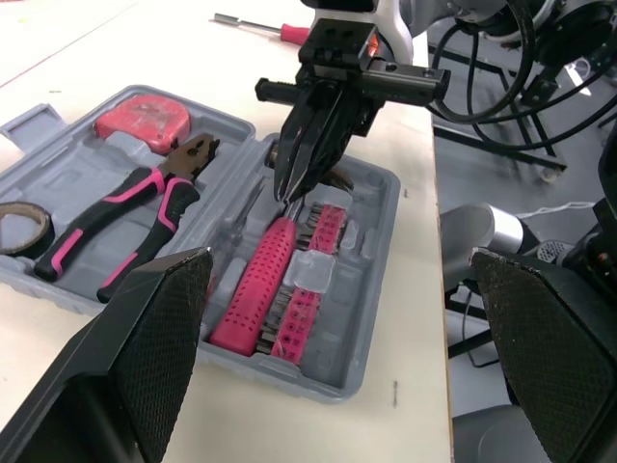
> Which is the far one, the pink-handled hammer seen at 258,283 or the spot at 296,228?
The spot at 296,228
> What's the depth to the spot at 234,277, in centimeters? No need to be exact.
24 cm
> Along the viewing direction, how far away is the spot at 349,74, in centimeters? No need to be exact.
20 cm
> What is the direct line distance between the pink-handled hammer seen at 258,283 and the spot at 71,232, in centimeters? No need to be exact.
11 cm
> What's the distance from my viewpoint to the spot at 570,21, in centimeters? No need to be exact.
27 cm
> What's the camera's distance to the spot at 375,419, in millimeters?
206 mm
